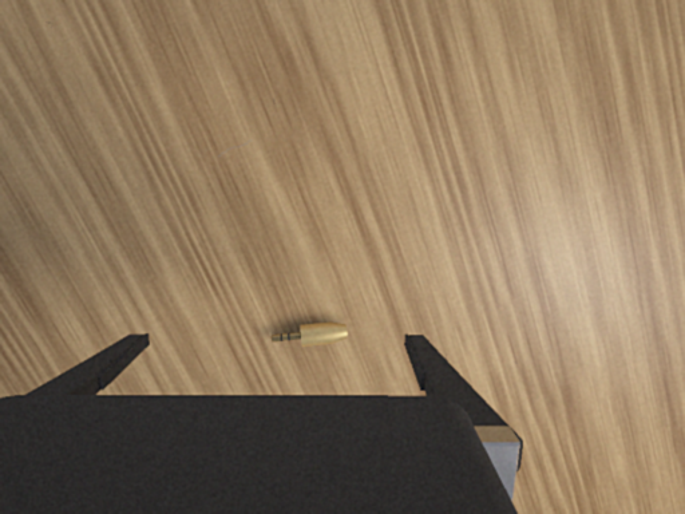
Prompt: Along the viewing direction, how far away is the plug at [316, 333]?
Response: I'd estimate 18.8 centimetres.

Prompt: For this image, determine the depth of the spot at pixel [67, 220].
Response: 17.7 centimetres.

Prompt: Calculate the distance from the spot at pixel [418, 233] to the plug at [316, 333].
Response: Around 6.6 centimetres, point to point.

